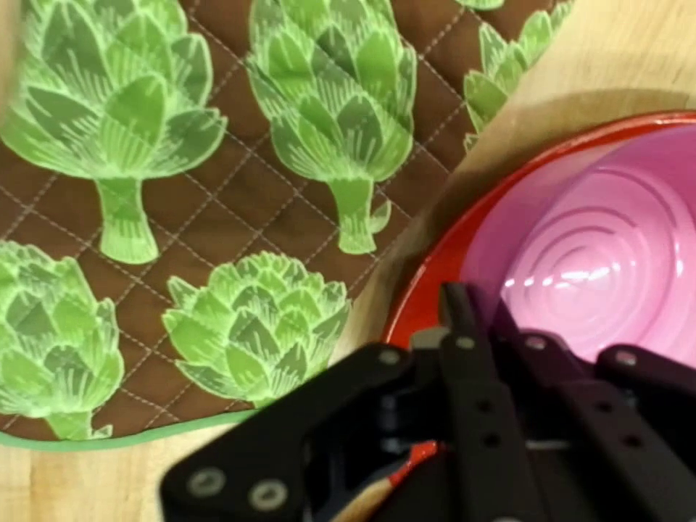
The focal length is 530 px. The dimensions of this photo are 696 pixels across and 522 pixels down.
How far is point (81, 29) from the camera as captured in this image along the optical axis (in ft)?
0.545

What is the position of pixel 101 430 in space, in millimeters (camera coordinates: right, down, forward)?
(-101, 70, 224)

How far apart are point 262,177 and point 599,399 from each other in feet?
0.449

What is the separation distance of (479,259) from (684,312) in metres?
0.169

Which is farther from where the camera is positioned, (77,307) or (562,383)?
(77,307)

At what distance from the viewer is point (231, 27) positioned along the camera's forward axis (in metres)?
0.171

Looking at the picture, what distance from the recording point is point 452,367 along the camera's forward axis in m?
0.113

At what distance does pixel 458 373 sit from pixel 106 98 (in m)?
0.142

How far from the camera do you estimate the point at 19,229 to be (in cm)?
18.8

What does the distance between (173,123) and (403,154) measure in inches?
3.14

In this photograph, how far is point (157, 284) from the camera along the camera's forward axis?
0.204 metres

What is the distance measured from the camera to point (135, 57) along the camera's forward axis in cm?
17.1

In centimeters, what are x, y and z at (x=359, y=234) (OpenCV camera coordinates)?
(0.5, -1.0, 20.7)

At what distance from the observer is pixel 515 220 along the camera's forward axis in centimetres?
17.0

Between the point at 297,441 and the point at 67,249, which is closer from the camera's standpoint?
the point at 297,441

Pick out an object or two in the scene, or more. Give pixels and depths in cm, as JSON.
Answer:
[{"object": "brown quilted mitt", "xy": [222, 195], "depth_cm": 19.5}]

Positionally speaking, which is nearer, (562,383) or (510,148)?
(562,383)

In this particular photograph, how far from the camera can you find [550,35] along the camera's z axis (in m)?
0.182
